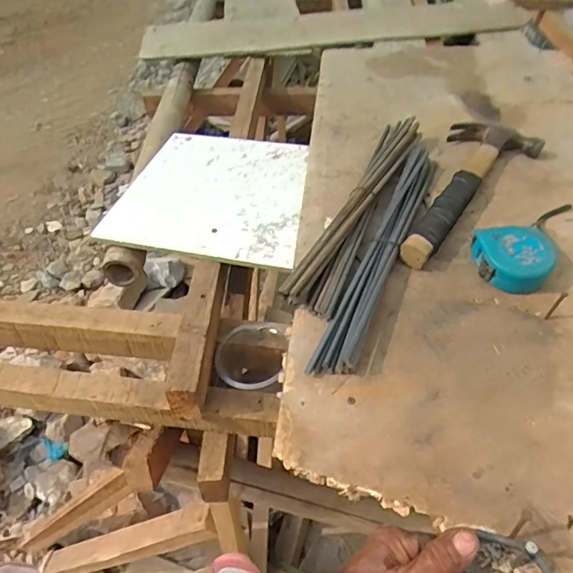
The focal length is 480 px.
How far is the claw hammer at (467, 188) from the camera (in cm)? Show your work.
Opposite edges: (403, 263), (534, 137)
Real size across the view ~ 25.1 cm
Size in pixels = sqrt((534 - 403)**2 + (263 - 137)**2) = 182 px
Distance from the camera = focal length * real size / size in pixels = 480 * 25.1 / 182 = 66.2 cm
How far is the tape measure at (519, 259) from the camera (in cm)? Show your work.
Opposite edges: (471, 256), (558, 256)
Real size across the view ~ 10.0 cm
Size in pixels = 558 - 471 = 87 px
Distance from the camera = focal length * real size / size in pixels = 480 * 10.0 / 87 = 55.2 cm
